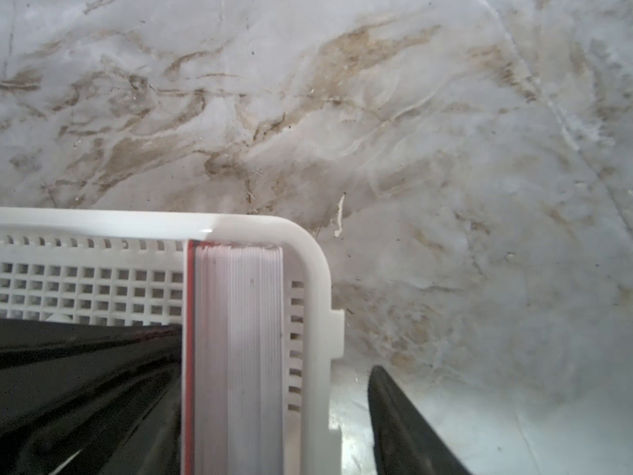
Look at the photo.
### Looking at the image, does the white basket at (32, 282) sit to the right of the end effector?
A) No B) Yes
A

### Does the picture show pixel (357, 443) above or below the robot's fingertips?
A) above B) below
B

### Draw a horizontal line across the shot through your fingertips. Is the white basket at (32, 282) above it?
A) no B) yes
B

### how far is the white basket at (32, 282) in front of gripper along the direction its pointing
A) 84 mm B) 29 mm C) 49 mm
C

